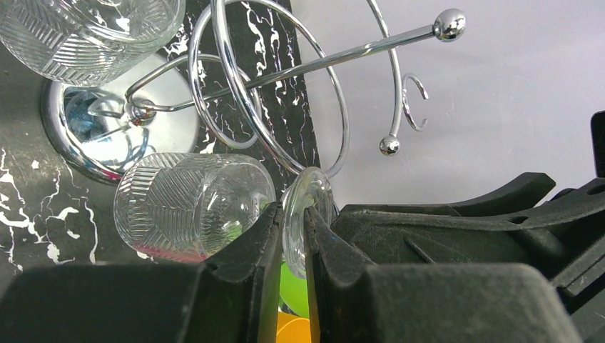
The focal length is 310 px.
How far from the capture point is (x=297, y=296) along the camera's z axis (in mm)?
346

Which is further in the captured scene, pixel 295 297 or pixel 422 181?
pixel 422 181

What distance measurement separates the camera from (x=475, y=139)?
1.425 feet

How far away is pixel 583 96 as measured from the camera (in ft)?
1.165

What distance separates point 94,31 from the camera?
125 mm

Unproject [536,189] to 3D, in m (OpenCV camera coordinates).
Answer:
(0.136, 0.008, 0.173)

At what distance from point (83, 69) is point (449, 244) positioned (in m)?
0.196

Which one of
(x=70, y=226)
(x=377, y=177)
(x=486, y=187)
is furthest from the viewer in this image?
(x=377, y=177)

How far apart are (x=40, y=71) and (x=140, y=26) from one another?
6.6cm

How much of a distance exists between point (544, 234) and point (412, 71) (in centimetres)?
38.9

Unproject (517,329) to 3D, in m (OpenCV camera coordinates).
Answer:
(0.022, 0.015, 0.030)

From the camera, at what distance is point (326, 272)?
0.067 metres

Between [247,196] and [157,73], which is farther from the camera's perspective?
[157,73]

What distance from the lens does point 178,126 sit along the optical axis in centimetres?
33.8

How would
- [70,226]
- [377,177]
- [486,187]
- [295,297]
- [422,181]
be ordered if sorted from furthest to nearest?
[377,177] > [422,181] > [486,187] > [295,297] > [70,226]

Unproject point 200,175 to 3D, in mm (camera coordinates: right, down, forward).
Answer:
(-55, 1, 174)

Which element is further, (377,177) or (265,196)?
(377,177)

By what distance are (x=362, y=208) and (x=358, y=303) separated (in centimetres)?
15.0

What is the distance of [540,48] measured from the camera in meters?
0.368

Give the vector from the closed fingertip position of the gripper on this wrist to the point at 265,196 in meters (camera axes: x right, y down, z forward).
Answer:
(-0.016, -0.004, 0.036)

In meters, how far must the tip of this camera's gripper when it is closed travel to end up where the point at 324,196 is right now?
0.028

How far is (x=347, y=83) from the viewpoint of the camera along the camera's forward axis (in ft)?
1.763

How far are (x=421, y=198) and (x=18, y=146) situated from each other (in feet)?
1.664

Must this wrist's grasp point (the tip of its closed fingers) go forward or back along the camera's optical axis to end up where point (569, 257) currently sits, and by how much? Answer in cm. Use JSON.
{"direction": "back", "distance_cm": 2.9}

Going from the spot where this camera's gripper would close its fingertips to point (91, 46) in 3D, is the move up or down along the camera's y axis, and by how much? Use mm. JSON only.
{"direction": "up", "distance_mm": 74}

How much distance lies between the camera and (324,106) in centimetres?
56.5

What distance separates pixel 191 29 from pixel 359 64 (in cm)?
27.3
